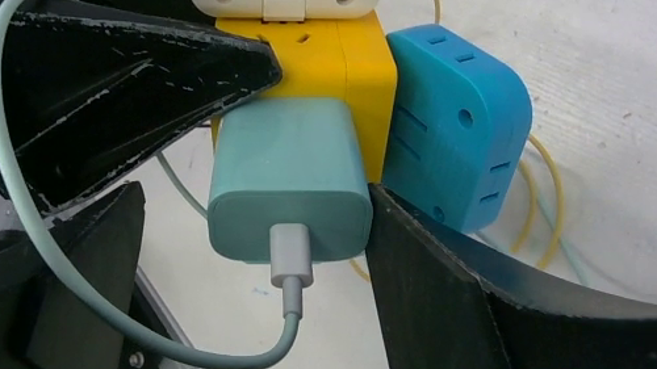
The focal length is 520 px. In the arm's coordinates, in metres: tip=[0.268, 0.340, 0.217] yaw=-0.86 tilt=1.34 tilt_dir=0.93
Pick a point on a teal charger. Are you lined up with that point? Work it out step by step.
Teal charger: at (288, 159)
Spot straight below the gripper: (251, 196)
Gap right in the image: about 0.019 m
Gap up in the image: about 0.006 m
Image right, in the arm's axes = (cos(yaw), sin(yaw)) = (cos(-0.86), sin(-0.86)) = (0.652, -0.758)
Image up, in the arm's axes = (-sin(yaw), cos(yaw)) = (0.758, 0.652)
Move = gap right * image right + gap up * image up = 0.019 * (0.652, -0.758) + 0.006 * (0.758, 0.652) = (0.017, -0.010) m
Goal = tip + move = (0.268, 0.340) + (0.017, -0.010) = (0.285, 0.330) m
Distance to move = sqrt(0.017^2 + (-0.010)^2) = 0.01972 m
Lined up (within 0.02 m)? 0.01972 < 0.02, so yes
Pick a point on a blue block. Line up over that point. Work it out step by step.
Blue block: at (463, 107)
Spot straight below the gripper: (251, 196)
Gap right in the image: about 0.052 m
Gap up in the image: about 0.024 m
Image right, in the arm's axes = (cos(yaw), sin(yaw)) = (cos(-0.86), sin(-0.86)) = (0.652, -0.758)
Image up, in the arm's axes = (-sin(yaw), cos(yaw)) = (0.758, 0.652)
Move = gap right * image right + gap up * image up = 0.052 * (0.652, -0.758) + 0.024 * (0.758, 0.652) = (0.052, -0.024) m
Goal = tip + move = (0.268, 0.340) + (0.052, -0.024) = (0.320, 0.316) m
Distance to move = sqrt(0.052^2 + (-0.024)^2) = 0.057 m
Already lined up (within 0.02 m)? 0.057 >= 0.02, so no
